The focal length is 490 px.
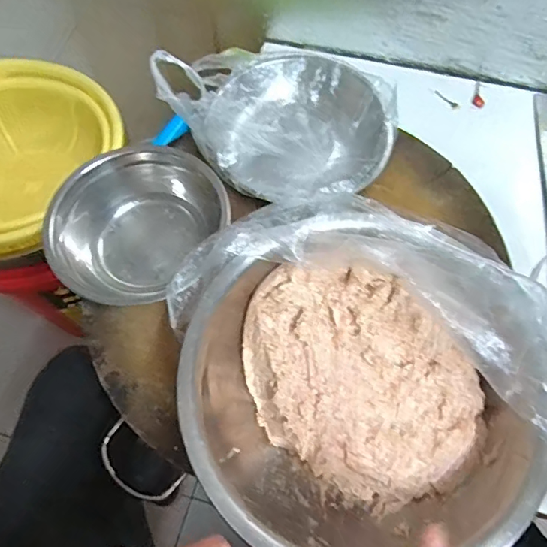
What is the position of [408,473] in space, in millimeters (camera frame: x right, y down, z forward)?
(100, 148, 359)

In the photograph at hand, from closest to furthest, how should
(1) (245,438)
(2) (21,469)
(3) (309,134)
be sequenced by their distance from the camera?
(1) (245,438) → (2) (21,469) → (3) (309,134)

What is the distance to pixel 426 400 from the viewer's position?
1.231 ft

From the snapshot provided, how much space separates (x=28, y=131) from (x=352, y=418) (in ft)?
2.309

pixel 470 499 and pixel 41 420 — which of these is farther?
pixel 41 420

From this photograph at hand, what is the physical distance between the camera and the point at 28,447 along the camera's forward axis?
0.465 metres

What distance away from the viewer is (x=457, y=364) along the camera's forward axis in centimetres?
38.2

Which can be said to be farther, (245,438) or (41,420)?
(41,420)

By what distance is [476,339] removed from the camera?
1.034 feet

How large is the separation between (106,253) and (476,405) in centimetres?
36.2

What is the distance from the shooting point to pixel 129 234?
1.618 ft

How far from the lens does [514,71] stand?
2.066 feet

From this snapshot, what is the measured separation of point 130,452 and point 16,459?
0.107m

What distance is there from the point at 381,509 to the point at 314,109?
413 mm

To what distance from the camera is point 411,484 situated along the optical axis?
366 mm

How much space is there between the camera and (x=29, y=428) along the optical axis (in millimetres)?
477

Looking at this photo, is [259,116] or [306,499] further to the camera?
[259,116]

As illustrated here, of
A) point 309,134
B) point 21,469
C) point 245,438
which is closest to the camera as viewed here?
point 245,438

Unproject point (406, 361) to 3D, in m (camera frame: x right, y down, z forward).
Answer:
(0.104, 0.069, 0.380)

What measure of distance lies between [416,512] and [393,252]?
0.662 feet

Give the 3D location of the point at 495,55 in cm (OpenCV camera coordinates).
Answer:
(28.3, -27.7, 61.7)

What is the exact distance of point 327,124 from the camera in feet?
1.793

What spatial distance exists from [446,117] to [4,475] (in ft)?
2.067
